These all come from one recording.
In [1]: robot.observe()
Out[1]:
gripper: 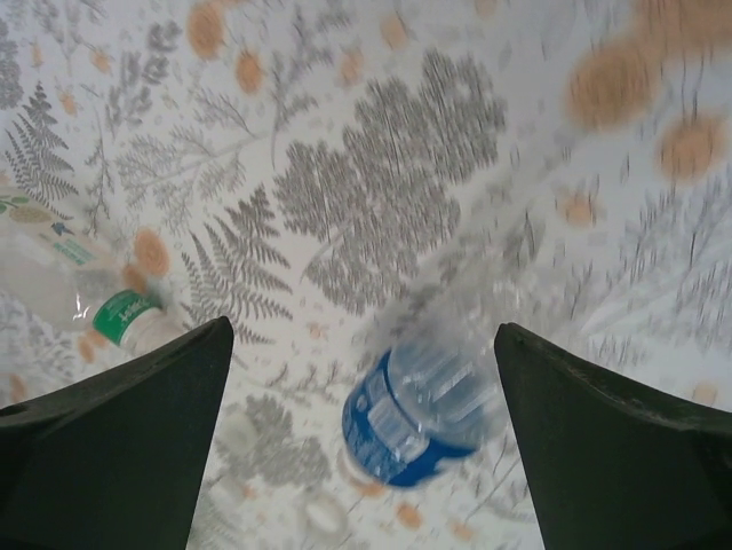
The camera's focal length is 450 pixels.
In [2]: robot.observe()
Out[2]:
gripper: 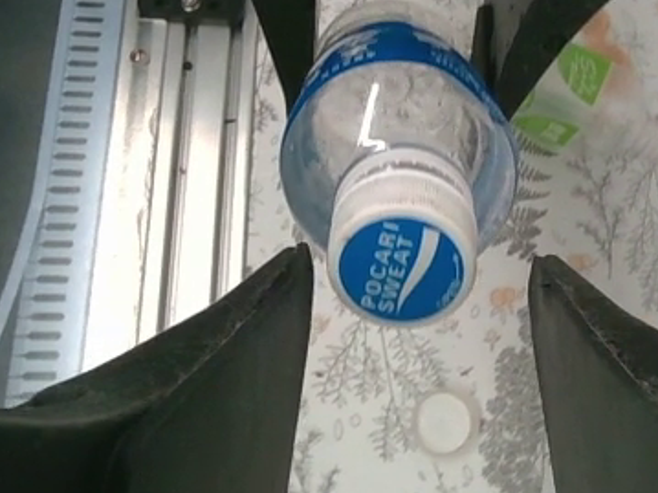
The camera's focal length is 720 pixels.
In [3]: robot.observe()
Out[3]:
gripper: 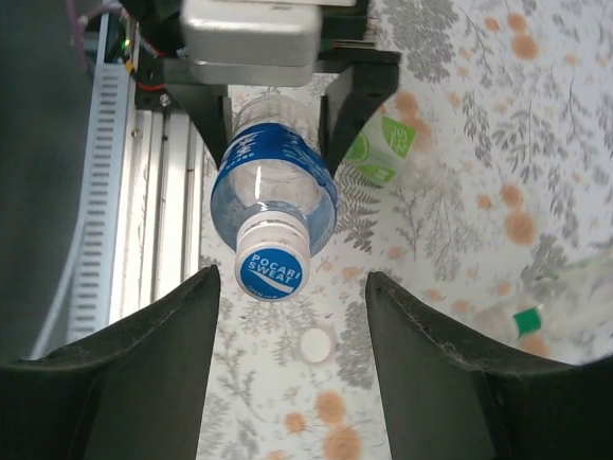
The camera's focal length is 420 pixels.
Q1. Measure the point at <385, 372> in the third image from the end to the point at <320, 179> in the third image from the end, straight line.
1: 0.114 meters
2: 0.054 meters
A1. 1

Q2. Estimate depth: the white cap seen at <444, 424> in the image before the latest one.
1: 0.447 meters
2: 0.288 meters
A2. 1

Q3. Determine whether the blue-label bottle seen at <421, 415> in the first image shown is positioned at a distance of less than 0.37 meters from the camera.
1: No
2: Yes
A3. 2

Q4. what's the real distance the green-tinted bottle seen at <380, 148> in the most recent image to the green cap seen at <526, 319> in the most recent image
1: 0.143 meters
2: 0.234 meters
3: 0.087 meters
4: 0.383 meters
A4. 2

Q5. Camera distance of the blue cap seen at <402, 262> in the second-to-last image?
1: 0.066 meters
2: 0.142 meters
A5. 2

